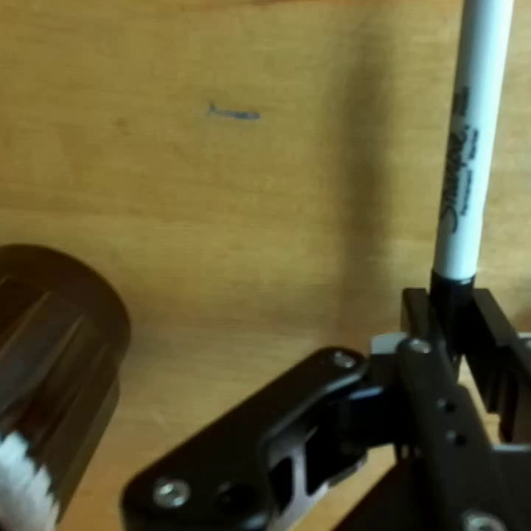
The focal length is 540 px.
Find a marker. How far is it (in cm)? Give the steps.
Position in the image: (472, 148)
Edge pixels: (449, 138), (493, 144)
Span in the image = √((493 − 449)² + (144 − 138)²) = 44 px
Physical span ≈ 1.1 cm
Distance = focal length × physical span ÷ span in the image = 540 × 1.1 ÷ 44 = 13.5 cm
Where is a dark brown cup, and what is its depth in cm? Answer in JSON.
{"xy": [24, 332], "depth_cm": 13.5}
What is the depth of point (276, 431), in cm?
9.7
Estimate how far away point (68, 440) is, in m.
0.136
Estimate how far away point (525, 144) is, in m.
0.161
